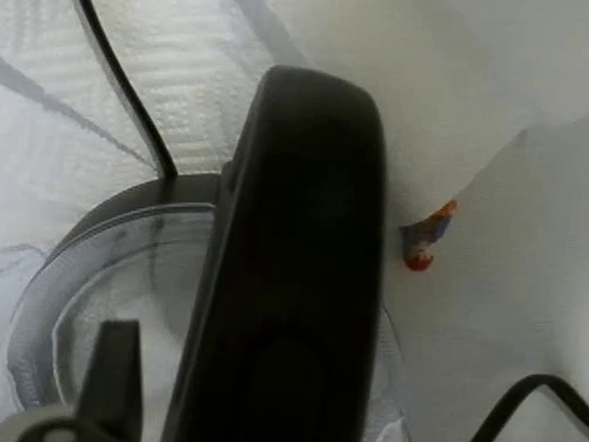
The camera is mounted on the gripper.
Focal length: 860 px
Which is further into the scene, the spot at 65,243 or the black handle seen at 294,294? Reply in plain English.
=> Looking at the spot at 65,243 and the black handle seen at 294,294, the one further back is the spot at 65,243.
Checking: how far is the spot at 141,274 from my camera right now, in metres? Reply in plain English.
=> The depth of the spot at 141,274 is 0.327 m.
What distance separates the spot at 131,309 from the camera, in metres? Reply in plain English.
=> The spot at 131,309 is at a depth of 0.331 m.
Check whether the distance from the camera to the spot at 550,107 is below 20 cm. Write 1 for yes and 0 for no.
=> 0
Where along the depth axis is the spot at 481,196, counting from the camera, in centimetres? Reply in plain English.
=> Measured from the camera, the spot at 481,196 is 36.4 cm away.
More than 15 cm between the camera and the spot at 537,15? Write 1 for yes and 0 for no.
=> 1
